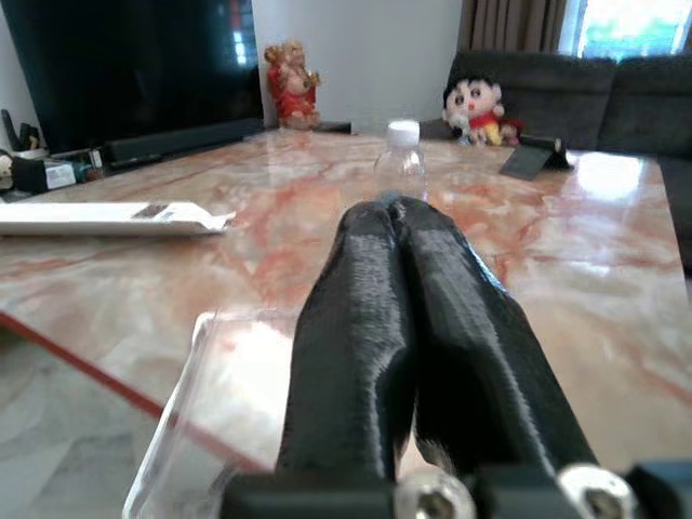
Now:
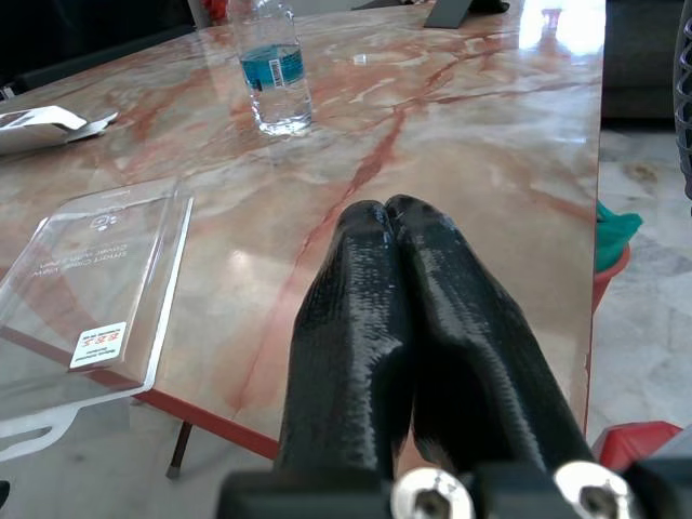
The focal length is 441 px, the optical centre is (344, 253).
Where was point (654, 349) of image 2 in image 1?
out of view
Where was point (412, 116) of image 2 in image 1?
[513, 270]
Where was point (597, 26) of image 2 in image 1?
[661, 205]
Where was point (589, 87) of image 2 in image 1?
[671, 268]
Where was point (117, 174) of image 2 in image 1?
[249, 278]
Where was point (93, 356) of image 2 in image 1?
hidden
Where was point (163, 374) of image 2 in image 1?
hidden
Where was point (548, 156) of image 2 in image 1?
[652, 336]
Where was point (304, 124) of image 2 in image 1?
hidden
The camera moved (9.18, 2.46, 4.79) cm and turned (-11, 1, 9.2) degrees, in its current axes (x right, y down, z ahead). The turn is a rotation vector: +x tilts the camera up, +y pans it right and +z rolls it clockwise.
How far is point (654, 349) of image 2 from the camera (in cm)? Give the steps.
Same point in image 1: out of view, so can't triangulate
Estimated depth ≈ 95.8 cm
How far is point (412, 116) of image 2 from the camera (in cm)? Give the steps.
Same point in image 1: (513, 270)
Lens distortion: small
Without the rotation = (513, 270) rotated by (11, -1, -9.2) degrees = (501, 158)
Shift in x = 501 − 412 = 89 px
Pixels from centre = 501 − 344 = 157 px
Depth = (focal length × move right − pixels from centre × move ahead) ÷ shift = (441 × 9.18 − 157 × 4.79) ÷ 89 = (4048.38 − 752.03) ÷ 89 = 3296.35 ÷ 89 = 37.0 cm
